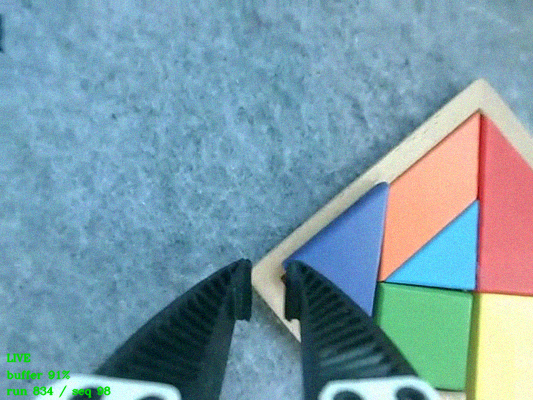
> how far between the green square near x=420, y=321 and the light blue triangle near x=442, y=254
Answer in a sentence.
I'd say 24 mm.
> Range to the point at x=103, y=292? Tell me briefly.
139 mm, roughly.
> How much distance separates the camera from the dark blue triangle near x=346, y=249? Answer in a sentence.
The dark blue triangle near x=346, y=249 sits about 131 mm away.
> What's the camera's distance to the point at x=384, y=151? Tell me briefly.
Maybe 150 mm.
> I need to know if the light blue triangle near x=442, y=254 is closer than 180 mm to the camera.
Yep.
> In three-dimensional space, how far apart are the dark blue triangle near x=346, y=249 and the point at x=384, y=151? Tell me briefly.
Roughly 46 mm.
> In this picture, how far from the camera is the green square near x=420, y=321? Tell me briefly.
Maybe 131 mm.
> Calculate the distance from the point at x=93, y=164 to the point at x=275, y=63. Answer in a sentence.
They're about 80 mm apart.
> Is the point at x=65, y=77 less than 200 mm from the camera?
Yep.
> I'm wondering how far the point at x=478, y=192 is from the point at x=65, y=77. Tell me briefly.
Roughly 160 mm.
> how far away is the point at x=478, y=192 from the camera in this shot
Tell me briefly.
137 mm, roughly.
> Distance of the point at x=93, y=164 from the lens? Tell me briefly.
Approximately 142 mm.
